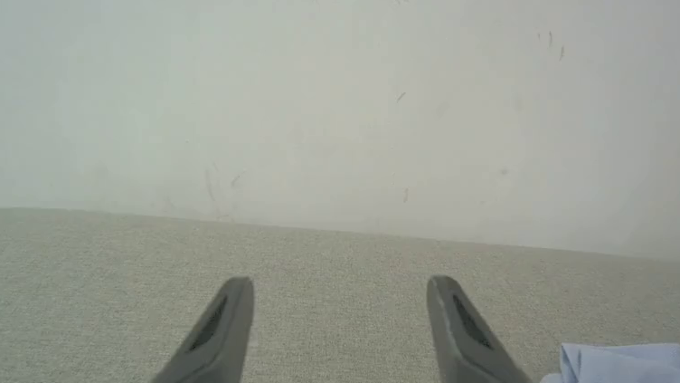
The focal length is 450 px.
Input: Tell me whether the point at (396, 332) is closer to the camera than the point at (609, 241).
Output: yes
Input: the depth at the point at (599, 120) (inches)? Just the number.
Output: 22.6
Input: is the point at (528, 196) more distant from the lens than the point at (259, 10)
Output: yes
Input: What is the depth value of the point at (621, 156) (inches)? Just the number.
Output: 23.3
